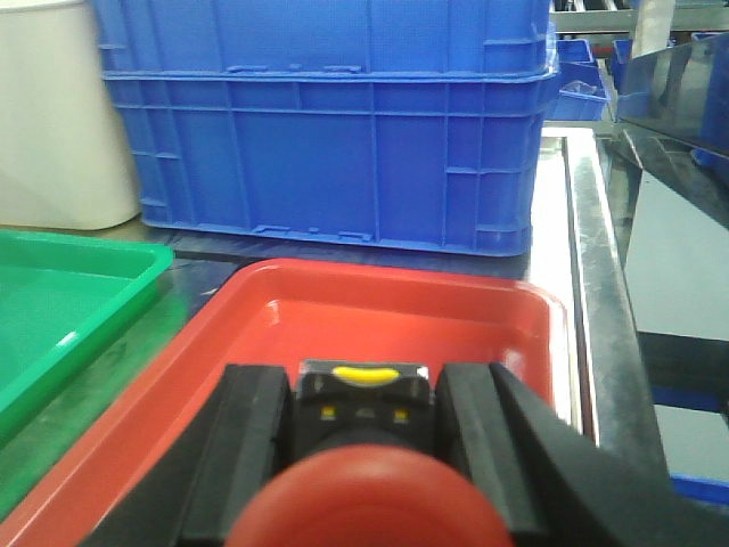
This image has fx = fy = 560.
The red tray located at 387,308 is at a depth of 44.8 cm.
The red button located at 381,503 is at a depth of 7.0 cm.
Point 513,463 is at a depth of 9.0 cm.
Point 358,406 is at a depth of 10.7 cm.
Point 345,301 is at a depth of 45.8 cm.
